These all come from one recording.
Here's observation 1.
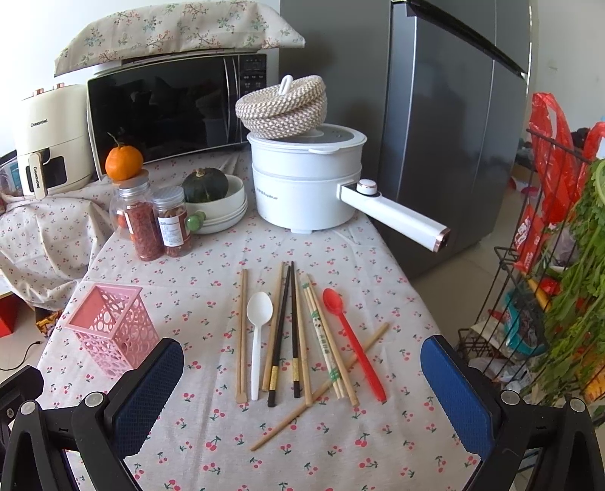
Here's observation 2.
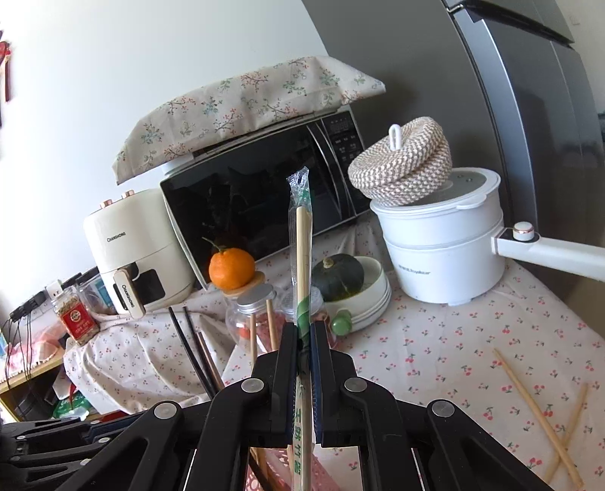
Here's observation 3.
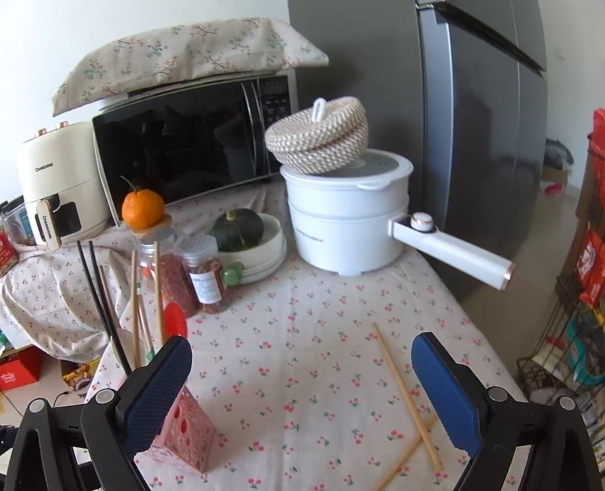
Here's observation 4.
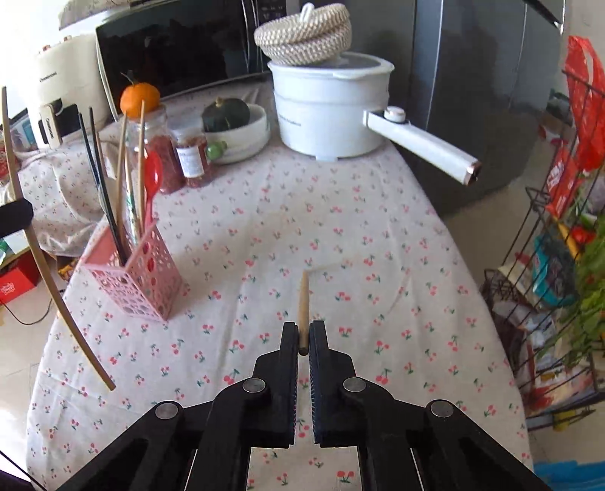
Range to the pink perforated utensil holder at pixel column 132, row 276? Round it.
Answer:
The camera is 0.24 m from the pink perforated utensil holder at pixel column 132, row 276.
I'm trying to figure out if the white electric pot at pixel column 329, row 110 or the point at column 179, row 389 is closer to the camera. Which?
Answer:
That would be the point at column 179, row 389.
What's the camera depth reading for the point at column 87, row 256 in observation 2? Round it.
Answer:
The point at column 87, row 256 in observation 2 sits about 0.75 m away.
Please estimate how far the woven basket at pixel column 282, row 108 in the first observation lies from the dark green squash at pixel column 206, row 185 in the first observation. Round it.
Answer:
0.22 m or so.
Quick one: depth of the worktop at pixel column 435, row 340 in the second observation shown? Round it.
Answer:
The depth is 0.37 m.
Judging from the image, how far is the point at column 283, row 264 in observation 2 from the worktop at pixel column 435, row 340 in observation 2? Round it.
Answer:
Straight line: 0.39 m.
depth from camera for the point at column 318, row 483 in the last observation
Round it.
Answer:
The camera is 0.18 m from the point at column 318, row 483 in the last observation.
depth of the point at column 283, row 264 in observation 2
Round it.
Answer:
0.65 m or so.
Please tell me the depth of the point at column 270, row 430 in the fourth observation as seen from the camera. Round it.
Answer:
Estimated at 0.06 m.
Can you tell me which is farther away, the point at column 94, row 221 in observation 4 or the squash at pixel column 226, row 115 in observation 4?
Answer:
The farther one is the point at column 94, row 221 in observation 4.
